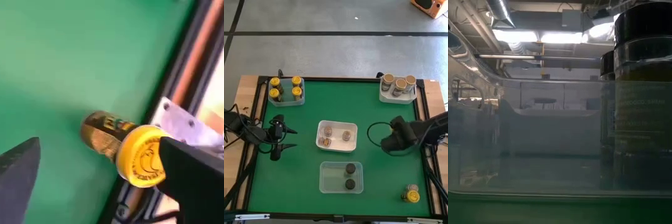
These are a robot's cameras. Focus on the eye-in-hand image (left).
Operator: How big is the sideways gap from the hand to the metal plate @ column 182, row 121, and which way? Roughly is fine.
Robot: 12cm right.
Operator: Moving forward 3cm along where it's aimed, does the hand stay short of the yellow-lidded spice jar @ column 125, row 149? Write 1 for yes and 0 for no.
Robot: 1
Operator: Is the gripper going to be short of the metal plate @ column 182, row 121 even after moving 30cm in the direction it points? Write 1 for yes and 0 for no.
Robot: 0
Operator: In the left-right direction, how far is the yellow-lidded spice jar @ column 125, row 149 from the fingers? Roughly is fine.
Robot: 2cm right.
